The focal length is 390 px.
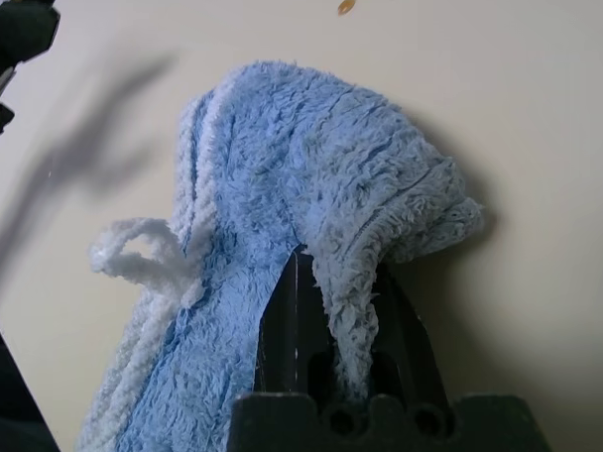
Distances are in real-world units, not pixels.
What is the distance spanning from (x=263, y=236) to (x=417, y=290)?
0.053 m

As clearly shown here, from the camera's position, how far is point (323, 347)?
0.263 ft

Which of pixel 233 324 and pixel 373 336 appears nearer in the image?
pixel 373 336

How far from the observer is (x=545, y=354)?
0.313 feet

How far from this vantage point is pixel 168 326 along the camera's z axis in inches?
5.54

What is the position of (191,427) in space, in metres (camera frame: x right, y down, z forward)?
(-0.034, 0.063, 0.121)

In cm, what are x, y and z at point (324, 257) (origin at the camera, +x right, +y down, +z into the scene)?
(0.6, 0.8, 9.6)

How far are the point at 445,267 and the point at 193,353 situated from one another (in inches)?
3.42

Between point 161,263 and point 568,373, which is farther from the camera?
point 161,263

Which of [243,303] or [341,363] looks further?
[243,303]

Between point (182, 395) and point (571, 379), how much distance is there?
110 millimetres

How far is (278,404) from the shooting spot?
61 millimetres

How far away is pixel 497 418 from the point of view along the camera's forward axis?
0.195 feet

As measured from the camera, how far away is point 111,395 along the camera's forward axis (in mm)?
144

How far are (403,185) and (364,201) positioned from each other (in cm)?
1.1

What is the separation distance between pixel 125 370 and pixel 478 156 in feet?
0.469

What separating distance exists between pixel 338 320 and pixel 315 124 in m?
0.062

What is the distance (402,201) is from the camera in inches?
3.87

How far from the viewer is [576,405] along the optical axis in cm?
9.0

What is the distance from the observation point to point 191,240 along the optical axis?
14.4 cm

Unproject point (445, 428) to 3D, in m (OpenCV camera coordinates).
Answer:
(0.023, 0.032, 0.060)
